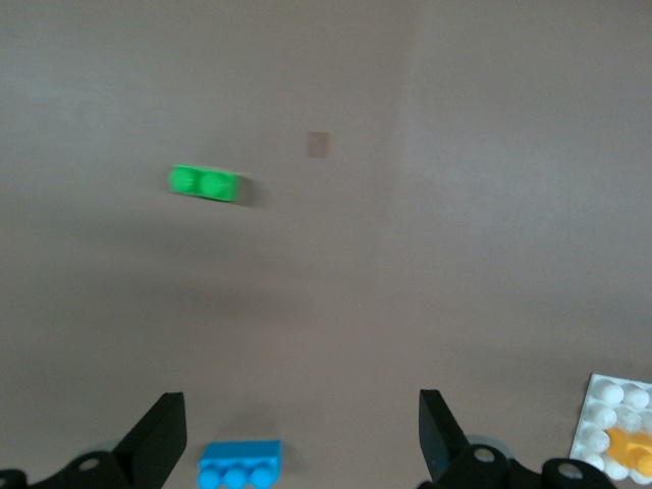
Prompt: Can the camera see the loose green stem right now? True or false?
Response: false

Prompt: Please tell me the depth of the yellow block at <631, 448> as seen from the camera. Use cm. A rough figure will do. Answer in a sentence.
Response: It's roughly 48 cm from the lens.

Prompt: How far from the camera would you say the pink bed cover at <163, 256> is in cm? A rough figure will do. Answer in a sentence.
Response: No pink bed cover in view, so I can't say.

